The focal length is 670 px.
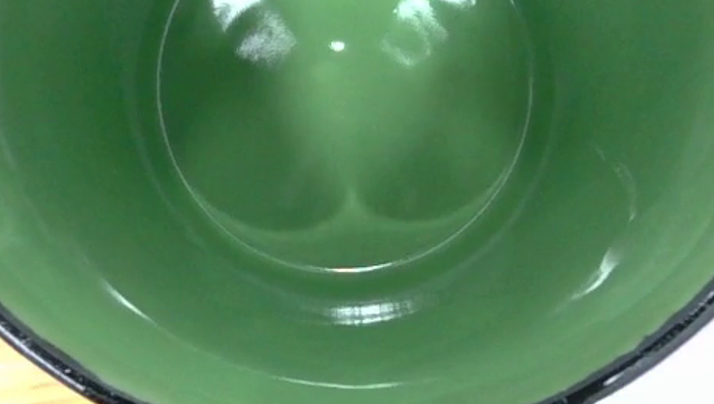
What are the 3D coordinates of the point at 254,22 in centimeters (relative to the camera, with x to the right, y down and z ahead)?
(-2.5, -4.4, 16.7)

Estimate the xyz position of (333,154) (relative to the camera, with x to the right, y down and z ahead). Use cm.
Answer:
(-0.6, -1.1, 16.7)

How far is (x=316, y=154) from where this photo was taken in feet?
0.55

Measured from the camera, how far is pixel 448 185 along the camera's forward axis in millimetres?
165

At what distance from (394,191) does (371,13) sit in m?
0.04

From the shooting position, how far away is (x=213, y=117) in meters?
0.16

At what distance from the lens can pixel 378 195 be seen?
166mm

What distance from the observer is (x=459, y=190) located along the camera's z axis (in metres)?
0.16

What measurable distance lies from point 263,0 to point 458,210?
0.229 feet

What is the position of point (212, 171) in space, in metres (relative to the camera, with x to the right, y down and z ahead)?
(-0.035, -0.007, 0.162)

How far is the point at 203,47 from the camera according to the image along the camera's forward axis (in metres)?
0.16

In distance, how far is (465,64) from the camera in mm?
164

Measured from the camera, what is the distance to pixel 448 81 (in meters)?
0.17

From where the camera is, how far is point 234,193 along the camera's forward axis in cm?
16.3
